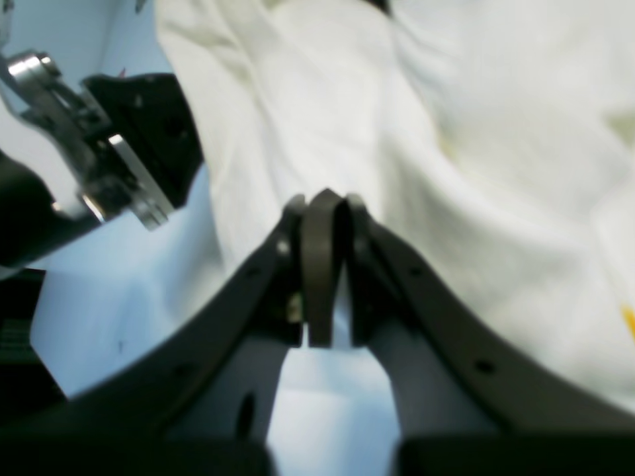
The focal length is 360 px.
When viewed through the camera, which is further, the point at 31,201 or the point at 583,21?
the point at 31,201

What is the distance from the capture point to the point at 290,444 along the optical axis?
21.0 cm

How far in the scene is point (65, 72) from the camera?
815mm

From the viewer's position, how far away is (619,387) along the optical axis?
113 millimetres

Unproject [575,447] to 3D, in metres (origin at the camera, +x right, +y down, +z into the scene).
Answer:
(0.027, 0.022, 0.036)

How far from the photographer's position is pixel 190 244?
0.357 m

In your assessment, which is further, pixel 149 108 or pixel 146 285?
pixel 146 285

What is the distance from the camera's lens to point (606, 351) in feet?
0.380

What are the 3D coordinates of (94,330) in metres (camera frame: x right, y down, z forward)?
(-0.297, 0.123, 0.498)

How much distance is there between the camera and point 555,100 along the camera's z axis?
14.4cm

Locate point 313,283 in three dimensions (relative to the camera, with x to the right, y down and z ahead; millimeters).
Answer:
(-1, 12, 96)

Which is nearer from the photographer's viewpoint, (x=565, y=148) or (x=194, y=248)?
(x=565, y=148)

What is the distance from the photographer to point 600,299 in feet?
0.393

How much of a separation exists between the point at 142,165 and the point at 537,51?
0.685 ft

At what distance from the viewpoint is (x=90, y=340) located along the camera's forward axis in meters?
0.497

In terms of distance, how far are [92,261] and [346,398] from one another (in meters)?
0.535

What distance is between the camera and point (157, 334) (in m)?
0.363

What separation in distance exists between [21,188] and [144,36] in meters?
0.589

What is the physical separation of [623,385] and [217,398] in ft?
0.425

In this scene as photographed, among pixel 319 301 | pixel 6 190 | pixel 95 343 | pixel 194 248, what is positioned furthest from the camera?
pixel 95 343

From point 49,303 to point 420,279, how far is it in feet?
2.763

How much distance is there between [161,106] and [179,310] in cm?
19.8

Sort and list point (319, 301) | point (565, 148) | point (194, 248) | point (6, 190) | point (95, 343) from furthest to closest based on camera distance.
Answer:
1. point (95, 343)
2. point (194, 248)
3. point (6, 190)
4. point (565, 148)
5. point (319, 301)
